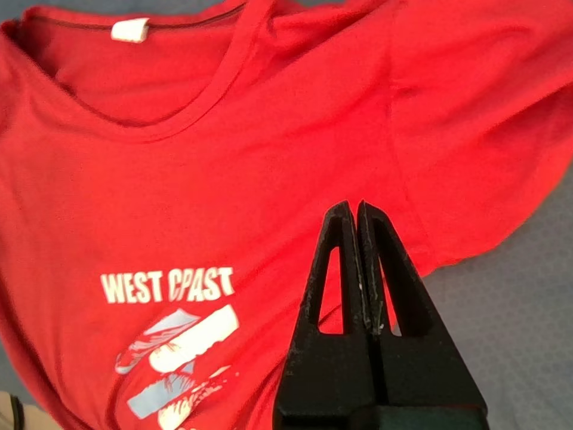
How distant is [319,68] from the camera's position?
0.256 meters

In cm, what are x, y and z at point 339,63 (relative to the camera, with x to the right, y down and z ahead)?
(3.5, -10.0, 25.0)

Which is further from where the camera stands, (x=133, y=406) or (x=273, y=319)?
(x=133, y=406)

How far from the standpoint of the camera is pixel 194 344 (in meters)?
0.334

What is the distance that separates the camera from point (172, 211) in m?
0.321

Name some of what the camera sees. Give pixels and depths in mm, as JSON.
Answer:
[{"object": "T-shirt", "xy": [274, 149], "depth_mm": 281}]

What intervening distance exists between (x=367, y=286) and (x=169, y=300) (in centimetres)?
27.5

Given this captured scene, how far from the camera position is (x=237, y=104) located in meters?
0.284

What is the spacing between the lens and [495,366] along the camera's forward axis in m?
0.253

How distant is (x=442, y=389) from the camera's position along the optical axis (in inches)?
2.73

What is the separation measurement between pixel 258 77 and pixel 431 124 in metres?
0.127

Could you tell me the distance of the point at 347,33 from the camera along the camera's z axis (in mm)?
244

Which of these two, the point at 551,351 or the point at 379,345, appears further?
the point at 551,351

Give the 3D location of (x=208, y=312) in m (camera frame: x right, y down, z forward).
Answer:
(-0.063, 0.080, 0.323)

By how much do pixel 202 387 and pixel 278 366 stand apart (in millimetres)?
77

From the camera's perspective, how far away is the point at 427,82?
236mm

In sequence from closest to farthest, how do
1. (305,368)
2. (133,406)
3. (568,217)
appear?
(305,368), (568,217), (133,406)

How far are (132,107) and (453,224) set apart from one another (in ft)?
0.855
